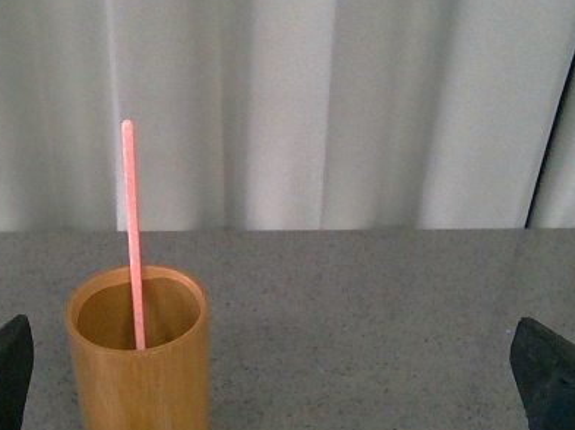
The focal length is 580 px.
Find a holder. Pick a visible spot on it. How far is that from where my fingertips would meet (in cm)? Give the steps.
Where the fingertips would meet: at (258, 333), depth ≈ 10.0 cm
Holder: at (138, 394), depth ≈ 31.9 cm
Ahead = object depth - fingertip depth = 31.9 - 10.0 = 21.9 cm
Right of the fingertips ≈ -4.9 cm
Down from the fingertips ≈ 8.3 cm
Straight-line distance = sqrt(ahead^2 + right^2 + down^2) = sqrt(21.9^2 + (-4.9)^2 + 8.3^2) = 23.9 cm
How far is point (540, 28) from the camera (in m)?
0.542
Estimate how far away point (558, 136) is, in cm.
61.4
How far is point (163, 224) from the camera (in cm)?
65.5
